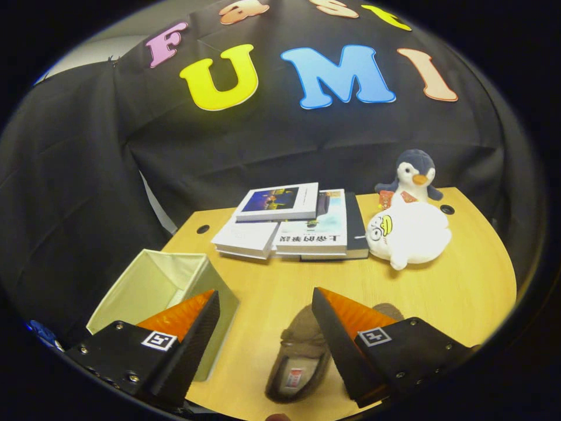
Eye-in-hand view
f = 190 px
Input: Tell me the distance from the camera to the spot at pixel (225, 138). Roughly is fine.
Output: Depth: 70 centimeters.
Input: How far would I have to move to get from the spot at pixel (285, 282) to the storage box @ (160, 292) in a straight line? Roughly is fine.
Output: It comes to 30 centimeters.
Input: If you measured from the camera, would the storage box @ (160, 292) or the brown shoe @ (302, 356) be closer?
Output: The brown shoe, I think.
